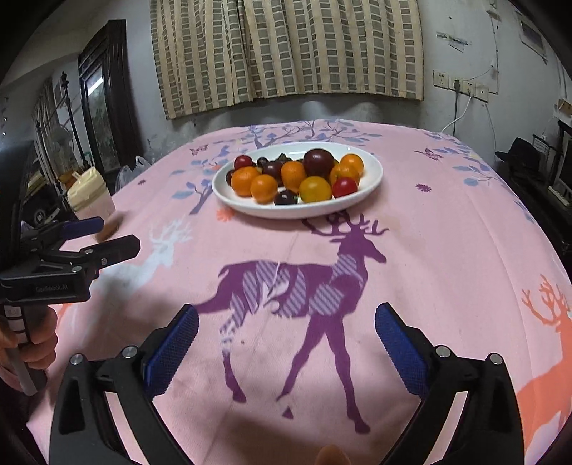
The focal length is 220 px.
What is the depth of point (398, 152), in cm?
40.7
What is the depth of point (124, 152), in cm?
115.3
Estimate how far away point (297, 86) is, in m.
0.816
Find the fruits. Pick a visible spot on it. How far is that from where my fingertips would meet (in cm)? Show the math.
Where the fingertips would meet: pixel (289, 304), depth ≈ 12.9 cm
Fruits: pixel (315, 189), depth ≈ 24.9 cm
Ahead = object depth - fingertip depth = 24.9 - 12.9 = 12.0 cm
Right of the fingertips ≈ 3.1 cm
Down from the fingertips ≈ -9.9 cm
Distance = √(ahead² + right² + down²) = √(12.0² + 3.1² + (-9.9)²) = 15.9 cm
